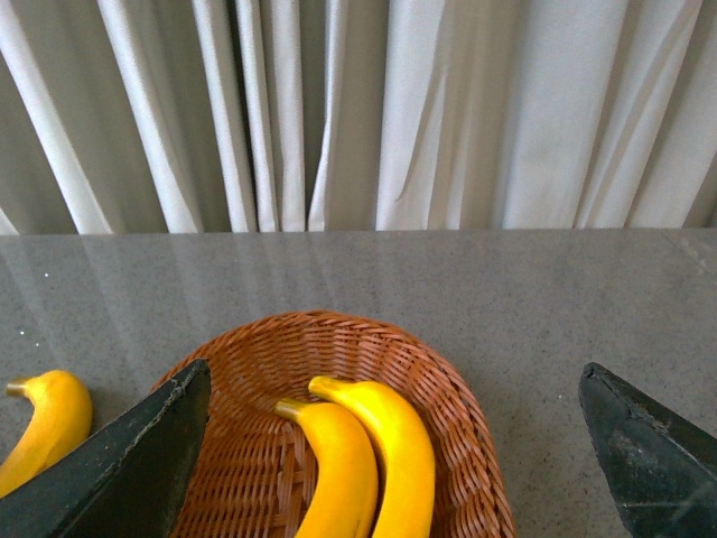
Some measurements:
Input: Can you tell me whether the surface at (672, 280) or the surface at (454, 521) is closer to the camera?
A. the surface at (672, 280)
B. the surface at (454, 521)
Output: B.
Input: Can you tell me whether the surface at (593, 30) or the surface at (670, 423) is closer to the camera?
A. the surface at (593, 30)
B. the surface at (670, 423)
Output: B.
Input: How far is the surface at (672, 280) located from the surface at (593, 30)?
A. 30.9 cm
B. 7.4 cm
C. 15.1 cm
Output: A.
